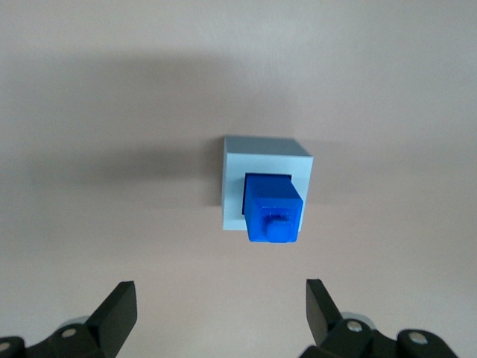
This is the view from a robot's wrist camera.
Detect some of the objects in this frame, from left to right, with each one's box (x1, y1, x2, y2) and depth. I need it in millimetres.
1. light blue box: [222, 136, 313, 230]; 298 mm
2. blue plastic block: [244, 174, 303, 243]; 248 mm

